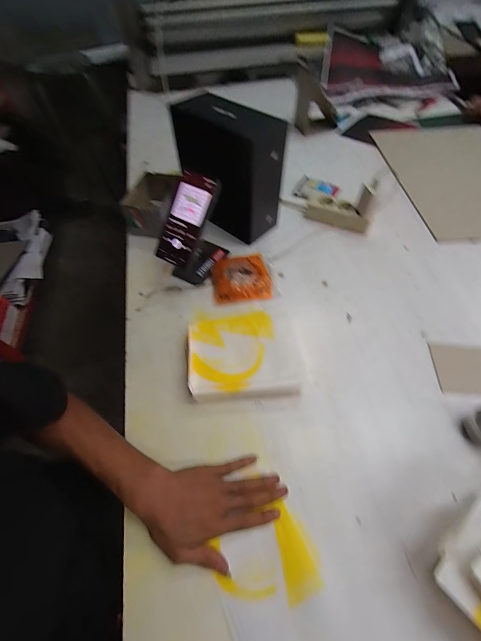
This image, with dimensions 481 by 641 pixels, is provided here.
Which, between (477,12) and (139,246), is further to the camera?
(477,12)

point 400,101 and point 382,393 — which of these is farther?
point 400,101

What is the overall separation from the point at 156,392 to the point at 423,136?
1.012 meters

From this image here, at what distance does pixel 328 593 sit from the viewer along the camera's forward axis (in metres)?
0.330

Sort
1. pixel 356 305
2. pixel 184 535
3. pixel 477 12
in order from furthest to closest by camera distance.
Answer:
pixel 477 12
pixel 356 305
pixel 184 535

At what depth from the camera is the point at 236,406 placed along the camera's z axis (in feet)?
1.520

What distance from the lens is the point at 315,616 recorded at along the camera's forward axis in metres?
0.319

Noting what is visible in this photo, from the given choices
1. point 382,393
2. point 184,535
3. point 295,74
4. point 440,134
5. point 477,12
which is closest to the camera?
point 184,535

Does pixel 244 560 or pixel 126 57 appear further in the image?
pixel 126 57

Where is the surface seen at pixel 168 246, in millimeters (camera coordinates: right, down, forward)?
(-138, -141, 541)

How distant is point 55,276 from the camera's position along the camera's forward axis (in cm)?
144.9

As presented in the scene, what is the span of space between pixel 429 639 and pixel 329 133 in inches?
47.35

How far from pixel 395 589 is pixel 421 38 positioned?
6.003 ft

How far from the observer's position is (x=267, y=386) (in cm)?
44.7

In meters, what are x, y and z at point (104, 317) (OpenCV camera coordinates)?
(-0.756, -0.014, 1.568)

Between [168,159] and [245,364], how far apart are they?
2.701 ft

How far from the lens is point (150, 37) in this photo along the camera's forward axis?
1184 millimetres

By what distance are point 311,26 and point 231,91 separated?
38.3 cm

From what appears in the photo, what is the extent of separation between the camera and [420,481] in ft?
1.294

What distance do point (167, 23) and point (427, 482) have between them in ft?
5.609

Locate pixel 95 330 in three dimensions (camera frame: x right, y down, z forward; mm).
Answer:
(-792, 53, 1546)

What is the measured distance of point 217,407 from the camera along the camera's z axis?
46.3cm

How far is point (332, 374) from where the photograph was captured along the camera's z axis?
1.618 ft
